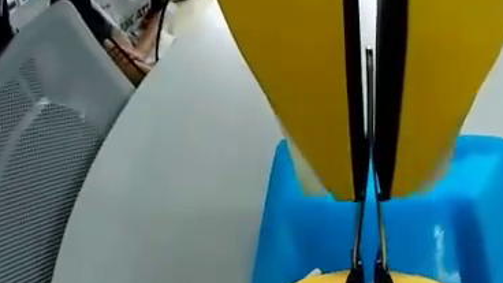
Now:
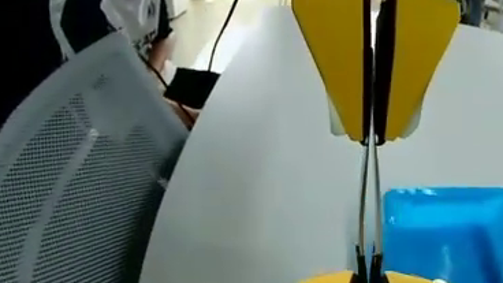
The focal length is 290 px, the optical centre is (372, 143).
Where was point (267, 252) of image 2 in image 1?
[171, 223]
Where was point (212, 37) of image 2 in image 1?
hidden
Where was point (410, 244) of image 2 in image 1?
[351, 224]
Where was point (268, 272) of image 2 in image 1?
[167, 249]
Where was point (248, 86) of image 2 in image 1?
[209, 39]
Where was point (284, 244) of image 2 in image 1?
[191, 214]
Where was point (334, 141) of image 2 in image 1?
hidden
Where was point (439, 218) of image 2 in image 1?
hidden
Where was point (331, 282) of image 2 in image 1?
on the gripper
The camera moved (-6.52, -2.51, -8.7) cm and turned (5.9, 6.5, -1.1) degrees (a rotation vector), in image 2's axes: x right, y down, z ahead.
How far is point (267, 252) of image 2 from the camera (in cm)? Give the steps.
Match in image 1: (171, 223)
Lens distortion: too large to triangulate
Depth ≈ 22.0 cm
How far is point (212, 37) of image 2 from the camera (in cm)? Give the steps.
Match in image 1: hidden, so can't triangulate
Depth ≈ 211.9 cm
